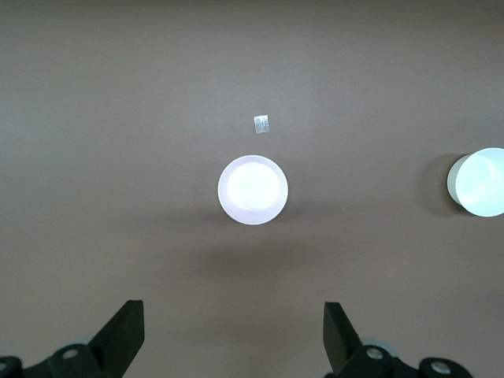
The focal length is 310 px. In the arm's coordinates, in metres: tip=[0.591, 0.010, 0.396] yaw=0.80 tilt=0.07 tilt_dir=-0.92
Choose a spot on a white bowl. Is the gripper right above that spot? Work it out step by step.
White bowl: at (253, 189)
Spot straight below the gripper: (251, 191)
Offset right in the picture ≈ 0.004 m
Offset up in the picture ≈ 0.004 m
Picture right, in the arm's axes = (cos(yaw), sin(yaw)) = (cos(0.80), sin(0.80)) = (0.697, 0.717)
Picture up, in the arm's axes = (-sin(yaw), cos(yaw)) = (-0.717, 0.697)
Move = offset right × picture right + offset up × picture up = 0.004 × (0.697, 0.717) + 0.004 × (-0.717, 0.697) = (0.000, 0.006) m
Goal = tip + move = (0.591, 0.010) + (0.000, 0.006) = (0.591, 0.016) m
Length of the move = √(0.000² + 0.006²) = 0.006 m
Lined up (within 0.02 m)? 0.006 < 0.02, so yes
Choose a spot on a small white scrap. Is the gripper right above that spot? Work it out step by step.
Small white scrap: at (261, 122)
Spot straight below the gripper: (251, 191)
Offset right in the picture ≈ 0.022 m
Offset up in the picture ≈ 0.125 m
Picture right, in the arm's axes = (cos(yaw), sin(yaw)) = (cos(0.80), sin(0.80)) = (0.697, 0.717)
Picture up, in the arm's axes = (-sin(yaw), cos(yaw)) = (-0.717, 0.697)
Move = offset right × picture right + offset up × picture up = 0.022 × (0.697, 0.717) + 0.125 × (-0.717, 0.697) = (-0.074, 0.103) m
Goal = tip + move = (0.591, 0.010) + (-0.074, 0.103) = (0.517, 0.113) m
Length of the move = √((-0.074)² + 0.103²) = 0.127 m
Lined up (within 0.02 m)? 0.127 ≥ 0.02, so no
